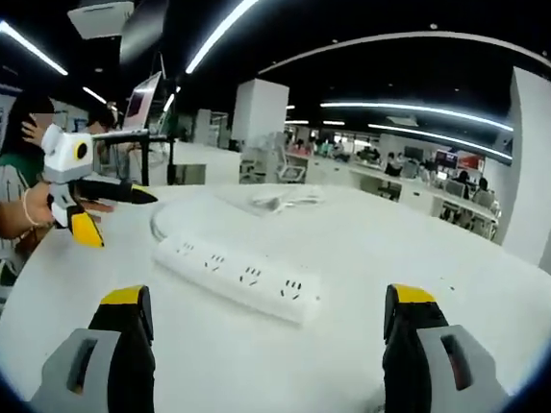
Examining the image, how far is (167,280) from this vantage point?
208mm

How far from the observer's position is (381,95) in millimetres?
3813

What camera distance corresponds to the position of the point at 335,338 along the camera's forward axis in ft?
0.53

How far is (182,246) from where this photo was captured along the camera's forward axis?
0.780 ft

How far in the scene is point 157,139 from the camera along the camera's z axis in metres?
1.32

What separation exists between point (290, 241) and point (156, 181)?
72.84 inches

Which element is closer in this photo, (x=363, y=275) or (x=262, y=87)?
(x=363, y=275)

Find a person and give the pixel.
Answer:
(11, 192)

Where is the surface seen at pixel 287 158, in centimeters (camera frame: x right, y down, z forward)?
(22.2, -90.7, 381.1)

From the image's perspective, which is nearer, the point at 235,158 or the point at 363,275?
the point at 363,275

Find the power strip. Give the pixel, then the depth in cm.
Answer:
(241, 274), 20.8 cm

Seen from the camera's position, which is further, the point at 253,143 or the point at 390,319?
the point at 253,143

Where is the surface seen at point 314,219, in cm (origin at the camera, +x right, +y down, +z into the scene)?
(9.5, 3.2, 48.7)

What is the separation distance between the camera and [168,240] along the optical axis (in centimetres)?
24.6

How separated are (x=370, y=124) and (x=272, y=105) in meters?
2.58

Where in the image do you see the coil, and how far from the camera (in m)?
[275,202], 0.508 m

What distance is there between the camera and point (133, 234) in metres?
0.28

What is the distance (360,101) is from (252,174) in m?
3.20

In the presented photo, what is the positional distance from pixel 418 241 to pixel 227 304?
0.47 metres

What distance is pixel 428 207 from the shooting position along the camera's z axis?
5.887 feet
